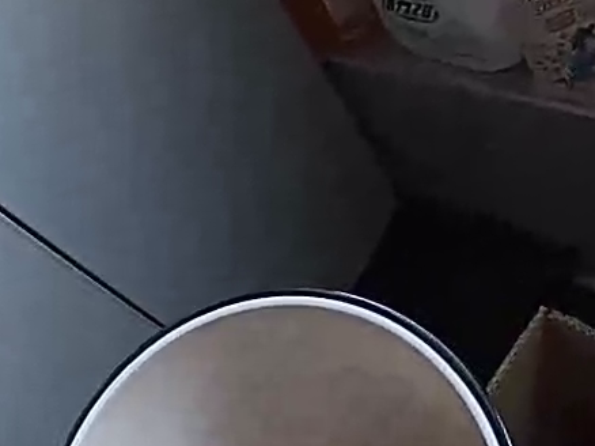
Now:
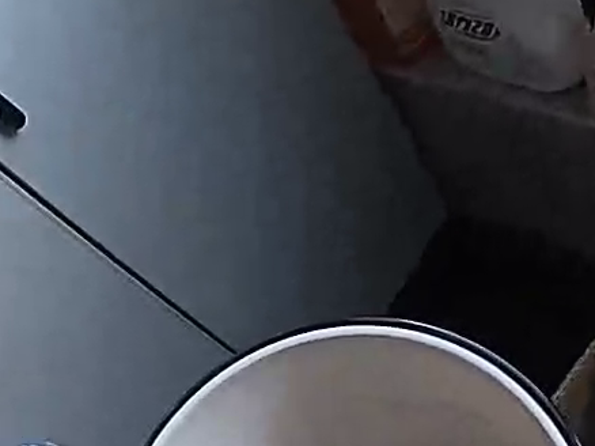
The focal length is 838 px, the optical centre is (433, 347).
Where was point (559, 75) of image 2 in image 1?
[500, 54]
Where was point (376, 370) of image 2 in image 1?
[305, 345]
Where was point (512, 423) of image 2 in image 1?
[444, 396]
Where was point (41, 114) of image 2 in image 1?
out of view
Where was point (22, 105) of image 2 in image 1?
out of view
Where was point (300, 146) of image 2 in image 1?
[246, 136]
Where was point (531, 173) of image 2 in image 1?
[480, 154]
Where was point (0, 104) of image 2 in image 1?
out of view
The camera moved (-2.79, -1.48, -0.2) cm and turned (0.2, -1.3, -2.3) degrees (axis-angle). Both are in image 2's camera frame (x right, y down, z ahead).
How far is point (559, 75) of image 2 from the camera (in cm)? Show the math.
Match in image 1: (500, 54)
Lens distortion: too large to triangulate
Depth by eye ≈ 77.1 cm
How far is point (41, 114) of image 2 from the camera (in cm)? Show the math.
Match in image 1: out of view, so can't triangulate
Depth by eye ≈ 54.3 cm
